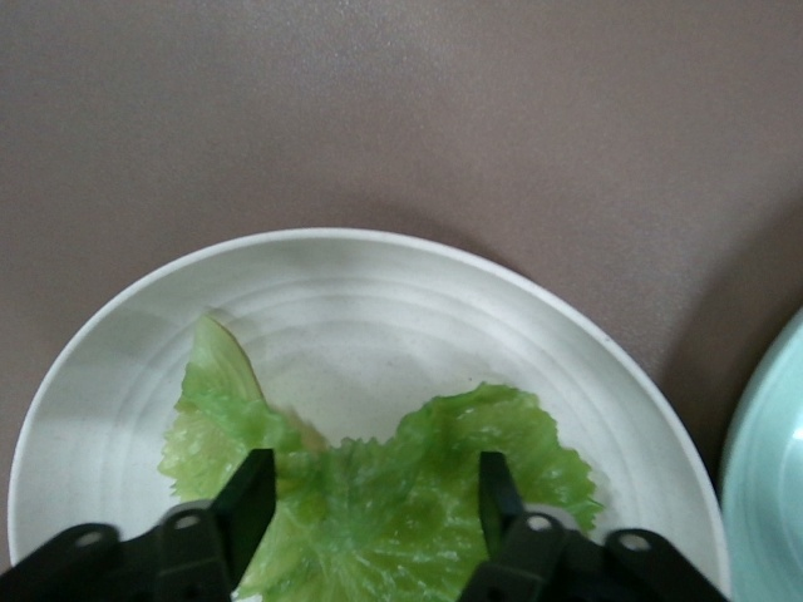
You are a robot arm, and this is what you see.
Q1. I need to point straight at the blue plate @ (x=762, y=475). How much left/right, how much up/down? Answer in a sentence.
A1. The sideways and vertical offset from the gripper's axis to the blue plate is 11.7 cm to the right and 1.3 cm up.

